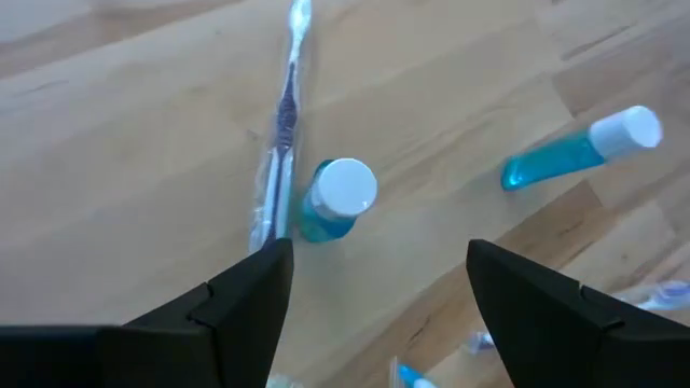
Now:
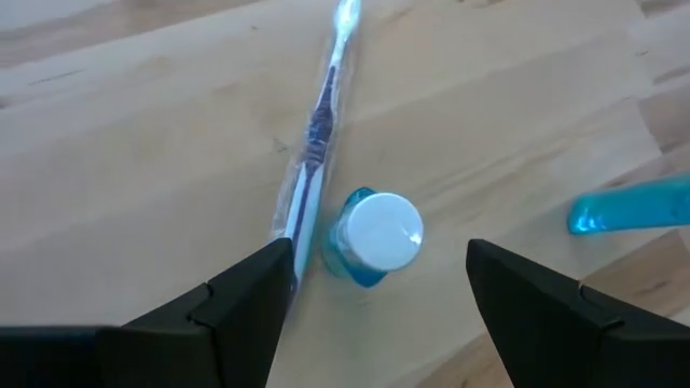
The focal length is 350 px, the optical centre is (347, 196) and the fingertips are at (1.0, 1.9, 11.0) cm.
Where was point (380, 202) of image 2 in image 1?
[342, 166]
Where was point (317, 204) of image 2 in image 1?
[290, 181]
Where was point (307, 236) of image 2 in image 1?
[284, 210]
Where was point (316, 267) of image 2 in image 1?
[294, 236]
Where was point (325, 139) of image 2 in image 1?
[291, 126]
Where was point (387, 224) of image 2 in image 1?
[349, 182]
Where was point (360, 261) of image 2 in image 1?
[331, 212]
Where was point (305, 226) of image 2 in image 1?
[282, 202]
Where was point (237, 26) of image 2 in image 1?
[203, 31]
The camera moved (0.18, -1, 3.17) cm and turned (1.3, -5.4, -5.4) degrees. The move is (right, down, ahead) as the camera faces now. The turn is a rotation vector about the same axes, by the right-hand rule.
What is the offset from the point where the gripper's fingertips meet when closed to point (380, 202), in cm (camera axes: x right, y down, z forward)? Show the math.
Same point in image 1: (342, 166)
Lens distortion: small
Without the rotation = (342, 166) rotated by (-1.3, 5.4, 5.4) degrees = (377, 175)
Shift in y = 175 - 202 = -27 px
Pixels from centre = 175 - 196 = -21 px
Depth = (focal length · move down - pixels from centre · move ahead) / shift = (350 · (-1) - (-21) · 3.17) / (-27) = (-350 - (-66.57)) / (-27) = -283.43 / (-27) = 10.5 cm
Right of the camera = (x - centre x) · depth / focal length = (380 - 347) · 10.5 / 350 = 1.0 cm
Down from the camera = (y - centre y) · depth / focal length = (202 - 196) · 10.5 / 350 = 0.2 cm
Offset = (right, down, depth) - fingertips = (1.0, 0.2, 10.5) - (1.0, 1.9, 11.0) = (0.0, -1.7, -0.5) cm
Is that point where the fingertips would close? maybe
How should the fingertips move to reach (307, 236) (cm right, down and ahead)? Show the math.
Same point in image 1: (284, 210)
Lens distortion: small
Without the rotation = (284, 210) rotated by (-1.3, 5.4, 5.4) degrees = (316, 213)
Shift in y = 213 - 236 = -23 px
Pixels from centre = 213 - 196 = 17 px
Depth = (focal length · move down - pixels from centre · move ahead) / shift = (350 · (-1) - 17 · 3.17) / (-23) = (-350 - 53.89) / (-23) = -403.89 / (-23) = 17.6 cm
Right of the camera = (x - centre x) · depth / focal length = (307 - 347) · 17.6 / 350 = -2.0 cm
Down from the camera = (y - centre y) · depth / focal length = (236 - 196) · 17.6 / 350 = 2.0 cm
Offset = (right, down, depth) - fingertips = (-2.0, 2.0, 17.6) - (1.0, 1.9, 11.0) = (-3.0, 0.1, 6.6) cm
Is that point where the fingertips would close? no
